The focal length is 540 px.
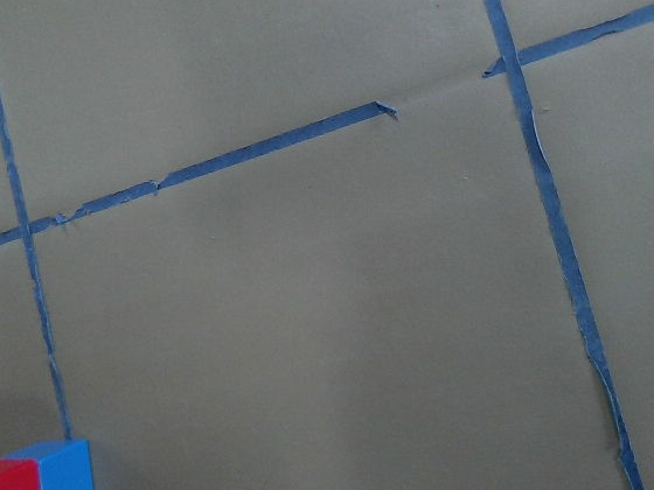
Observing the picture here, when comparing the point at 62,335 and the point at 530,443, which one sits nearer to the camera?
the point at 530,443

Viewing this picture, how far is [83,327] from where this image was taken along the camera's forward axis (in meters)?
0.434

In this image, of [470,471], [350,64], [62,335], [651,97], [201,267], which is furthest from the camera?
[62,335]

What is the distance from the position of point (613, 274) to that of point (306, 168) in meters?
0.211

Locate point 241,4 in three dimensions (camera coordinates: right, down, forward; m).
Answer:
(-0.063, -0.178, 0.400)

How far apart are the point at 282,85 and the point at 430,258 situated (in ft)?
0.535

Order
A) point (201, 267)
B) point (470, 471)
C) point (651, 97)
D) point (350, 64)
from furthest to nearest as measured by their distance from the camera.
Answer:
point (201, 267)
point (350, 64)
point (470, 471)
point (651, 97)

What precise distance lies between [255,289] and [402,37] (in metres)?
0.204

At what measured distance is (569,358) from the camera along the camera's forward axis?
0.333m

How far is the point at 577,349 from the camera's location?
0.332 meters

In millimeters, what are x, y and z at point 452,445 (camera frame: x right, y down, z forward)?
(82, 131, 352)

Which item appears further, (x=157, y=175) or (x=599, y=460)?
(x=157, y=175)

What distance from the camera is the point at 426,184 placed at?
1.179 feet

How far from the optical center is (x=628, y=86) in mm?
326

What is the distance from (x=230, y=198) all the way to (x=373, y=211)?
108 mm

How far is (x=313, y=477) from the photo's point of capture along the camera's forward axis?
37.9 centimetres

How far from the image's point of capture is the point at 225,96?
1.319 ft

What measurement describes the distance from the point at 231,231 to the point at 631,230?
266 mm

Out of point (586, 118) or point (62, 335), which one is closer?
point (586, 118)

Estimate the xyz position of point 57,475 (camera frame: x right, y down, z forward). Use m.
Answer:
(-0.197, 0.169, 0.398)

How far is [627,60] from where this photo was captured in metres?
0.326

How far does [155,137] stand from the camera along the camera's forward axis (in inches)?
16.46

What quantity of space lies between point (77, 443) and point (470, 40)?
16.24 inches
